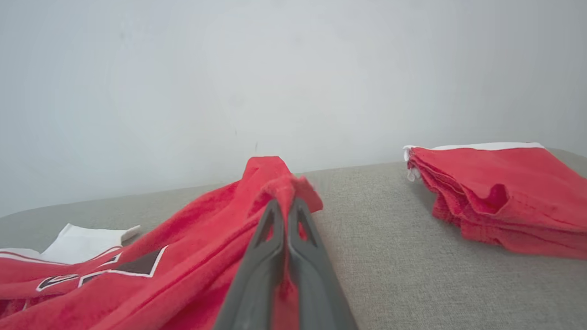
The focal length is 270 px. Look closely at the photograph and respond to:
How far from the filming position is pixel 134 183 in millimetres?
641

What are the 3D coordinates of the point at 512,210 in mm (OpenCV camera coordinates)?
(146, 30, 175)

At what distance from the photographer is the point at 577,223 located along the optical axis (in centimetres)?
17.3

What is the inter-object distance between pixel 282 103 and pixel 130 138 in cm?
34.0

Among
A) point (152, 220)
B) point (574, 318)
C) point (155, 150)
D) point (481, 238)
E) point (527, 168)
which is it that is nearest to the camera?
point (574, 318)

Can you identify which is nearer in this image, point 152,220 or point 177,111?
point 152,220

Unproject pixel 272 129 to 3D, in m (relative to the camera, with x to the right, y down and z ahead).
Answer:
(-0.042, -0.069, 0.557)

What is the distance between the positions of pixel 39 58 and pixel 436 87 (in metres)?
0.76

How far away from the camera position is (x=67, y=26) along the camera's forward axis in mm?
518

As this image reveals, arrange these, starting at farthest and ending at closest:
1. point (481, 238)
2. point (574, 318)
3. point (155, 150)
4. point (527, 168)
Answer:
point (155, 150) → point (527, 168) → point (481, 238) → point (574, 318)

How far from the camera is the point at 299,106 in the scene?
53.2cm

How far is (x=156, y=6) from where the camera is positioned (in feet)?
1.61

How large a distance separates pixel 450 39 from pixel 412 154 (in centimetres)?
28.3

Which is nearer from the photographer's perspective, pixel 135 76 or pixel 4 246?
pixel 4 246

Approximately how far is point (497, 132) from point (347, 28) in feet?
1.09

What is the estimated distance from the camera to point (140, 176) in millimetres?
632

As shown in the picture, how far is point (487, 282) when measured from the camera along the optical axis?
19.0 centimetres

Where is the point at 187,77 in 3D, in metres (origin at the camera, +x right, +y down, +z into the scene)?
(-0.198, -0.163, 0.534)

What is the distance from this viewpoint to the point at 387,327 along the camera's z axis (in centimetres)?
17.2

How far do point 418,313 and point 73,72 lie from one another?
2.300 ft

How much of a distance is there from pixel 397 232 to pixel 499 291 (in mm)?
90

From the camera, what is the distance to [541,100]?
47.8cm
